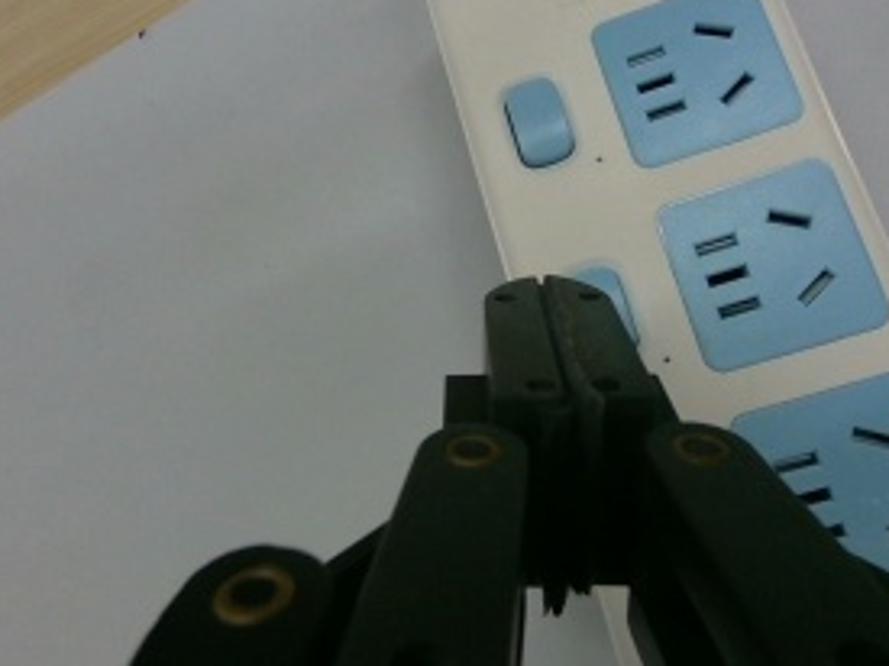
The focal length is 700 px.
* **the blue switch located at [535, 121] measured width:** 0.012 m
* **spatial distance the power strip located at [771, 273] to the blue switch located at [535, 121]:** 0.055 m
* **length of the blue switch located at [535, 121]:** 0.019 m
